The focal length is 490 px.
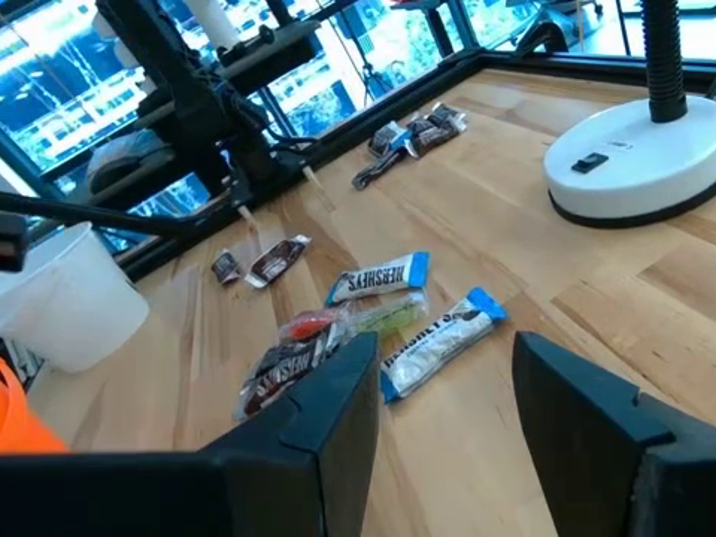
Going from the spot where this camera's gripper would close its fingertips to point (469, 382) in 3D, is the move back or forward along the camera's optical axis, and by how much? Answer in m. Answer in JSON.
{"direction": "forward", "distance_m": 0.166}

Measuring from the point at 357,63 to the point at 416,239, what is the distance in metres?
3.303

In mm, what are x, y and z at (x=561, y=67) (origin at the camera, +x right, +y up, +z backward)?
(245, 242, -556)

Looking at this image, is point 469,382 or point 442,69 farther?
point 442,69

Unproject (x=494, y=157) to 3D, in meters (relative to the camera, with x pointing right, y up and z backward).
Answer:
(0.139, 0.113, -0.478)

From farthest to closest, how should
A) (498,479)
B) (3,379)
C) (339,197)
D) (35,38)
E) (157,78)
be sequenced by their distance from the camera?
(35,38) > (157,78) > (339,197) > (3,379) > (498,479)

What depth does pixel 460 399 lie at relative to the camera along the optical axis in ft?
0.878

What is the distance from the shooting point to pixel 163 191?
1.196 metres

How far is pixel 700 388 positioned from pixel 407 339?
0.569ft

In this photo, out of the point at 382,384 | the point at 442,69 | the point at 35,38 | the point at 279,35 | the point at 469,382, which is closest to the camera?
the point at 469,382

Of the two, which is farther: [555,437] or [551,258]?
[551,258]

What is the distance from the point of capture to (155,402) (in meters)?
0.436

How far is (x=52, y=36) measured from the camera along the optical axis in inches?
125.55

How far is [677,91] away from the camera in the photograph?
0.306 meters

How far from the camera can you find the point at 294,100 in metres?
3.455

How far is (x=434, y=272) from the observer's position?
0.375 m

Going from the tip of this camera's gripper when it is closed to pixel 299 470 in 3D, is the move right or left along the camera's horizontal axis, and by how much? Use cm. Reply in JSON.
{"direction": "left", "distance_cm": 2.8}

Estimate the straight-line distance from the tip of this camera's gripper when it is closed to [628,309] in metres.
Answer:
0.195

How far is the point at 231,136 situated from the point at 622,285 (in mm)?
563

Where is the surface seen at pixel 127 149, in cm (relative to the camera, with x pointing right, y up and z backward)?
(-54.9, 28.5, -121.8)

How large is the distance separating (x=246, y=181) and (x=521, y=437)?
609 millimetres

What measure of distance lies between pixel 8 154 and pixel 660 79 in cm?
378.5

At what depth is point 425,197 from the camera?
0.483m

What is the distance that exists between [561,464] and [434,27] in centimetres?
302.5

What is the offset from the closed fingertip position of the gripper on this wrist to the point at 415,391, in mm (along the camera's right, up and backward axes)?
(13, -56, -182)

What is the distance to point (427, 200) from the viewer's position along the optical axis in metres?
0.477

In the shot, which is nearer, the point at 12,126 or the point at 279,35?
the point at 279,35
